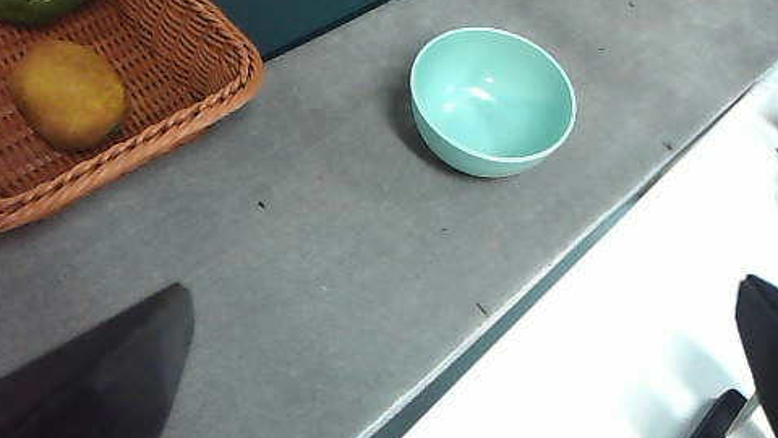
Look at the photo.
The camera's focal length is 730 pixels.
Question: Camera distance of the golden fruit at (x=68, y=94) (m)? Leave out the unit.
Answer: 0.432

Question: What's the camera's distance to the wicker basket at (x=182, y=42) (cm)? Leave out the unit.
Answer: 49.4

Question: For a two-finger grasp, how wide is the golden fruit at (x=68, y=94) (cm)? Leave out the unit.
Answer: 6.8

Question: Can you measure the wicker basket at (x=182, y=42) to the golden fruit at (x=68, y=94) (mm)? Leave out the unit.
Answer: 84

